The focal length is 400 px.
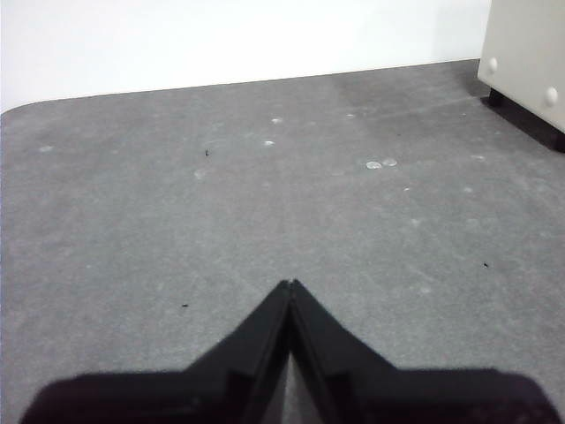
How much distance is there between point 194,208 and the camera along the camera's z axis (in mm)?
379

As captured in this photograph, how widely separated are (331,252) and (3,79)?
2.109 feet

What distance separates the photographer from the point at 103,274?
311mm

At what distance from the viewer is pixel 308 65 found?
702 millimetres

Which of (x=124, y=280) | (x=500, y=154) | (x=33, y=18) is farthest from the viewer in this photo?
(x=33, y=18)

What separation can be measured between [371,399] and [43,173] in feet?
1.643

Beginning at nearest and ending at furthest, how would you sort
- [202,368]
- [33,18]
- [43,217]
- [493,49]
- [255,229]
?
[202,368], [255,229], [43,217], [493,49], [33,18]

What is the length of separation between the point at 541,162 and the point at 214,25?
510mm

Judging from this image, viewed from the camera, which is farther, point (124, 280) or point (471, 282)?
point (124, 280)

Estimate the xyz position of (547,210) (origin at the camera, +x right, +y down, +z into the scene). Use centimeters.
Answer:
(22.1, -0.2, 34.4)

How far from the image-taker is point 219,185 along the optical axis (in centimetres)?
41.1

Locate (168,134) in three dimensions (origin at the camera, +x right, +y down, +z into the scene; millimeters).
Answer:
(-159, -103, 529)

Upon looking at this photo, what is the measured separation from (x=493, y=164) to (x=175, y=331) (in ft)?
1.138

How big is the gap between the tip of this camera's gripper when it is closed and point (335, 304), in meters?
0.155

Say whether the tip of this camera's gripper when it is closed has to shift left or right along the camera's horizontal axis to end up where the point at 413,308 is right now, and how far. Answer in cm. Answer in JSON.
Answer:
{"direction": "right", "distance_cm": 8.1}

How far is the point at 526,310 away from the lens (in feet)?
0.850

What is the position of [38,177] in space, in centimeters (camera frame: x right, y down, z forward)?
(-28.0, -4.0, 45.0)

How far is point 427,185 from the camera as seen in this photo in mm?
390

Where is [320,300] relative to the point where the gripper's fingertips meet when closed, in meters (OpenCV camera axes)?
(0.020, 0.031, 0.153)

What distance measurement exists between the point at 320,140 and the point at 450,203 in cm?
18.3

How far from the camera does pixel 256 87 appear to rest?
2.229 feet

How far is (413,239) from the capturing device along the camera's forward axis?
1.062ft

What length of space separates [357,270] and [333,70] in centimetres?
51.0

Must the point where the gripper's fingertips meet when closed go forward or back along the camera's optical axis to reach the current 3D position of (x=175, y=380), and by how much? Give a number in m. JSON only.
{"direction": "back", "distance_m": 0.067}

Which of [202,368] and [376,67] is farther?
[376,67]

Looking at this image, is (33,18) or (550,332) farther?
(33,18)

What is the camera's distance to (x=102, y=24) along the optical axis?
622 mm
